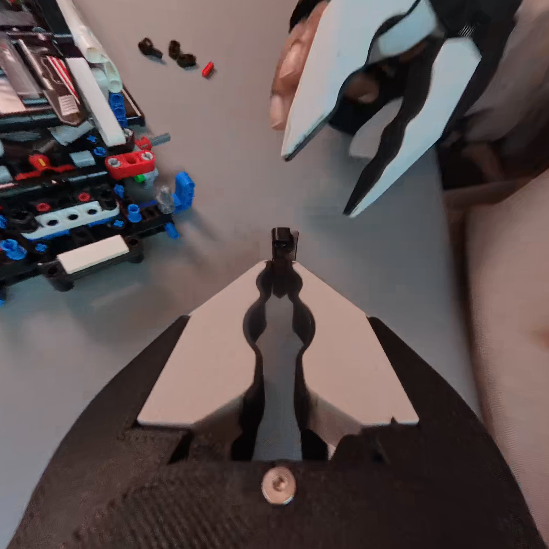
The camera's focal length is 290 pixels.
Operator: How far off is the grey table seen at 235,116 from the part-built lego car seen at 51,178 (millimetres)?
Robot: 144 mm
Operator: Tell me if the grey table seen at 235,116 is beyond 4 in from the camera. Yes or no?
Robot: Yes
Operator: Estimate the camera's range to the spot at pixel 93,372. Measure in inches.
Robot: 5.0 in
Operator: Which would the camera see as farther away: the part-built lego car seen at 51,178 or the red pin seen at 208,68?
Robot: The red pin
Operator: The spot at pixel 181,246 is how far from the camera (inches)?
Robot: 6.6 in
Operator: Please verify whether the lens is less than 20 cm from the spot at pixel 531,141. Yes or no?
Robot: No
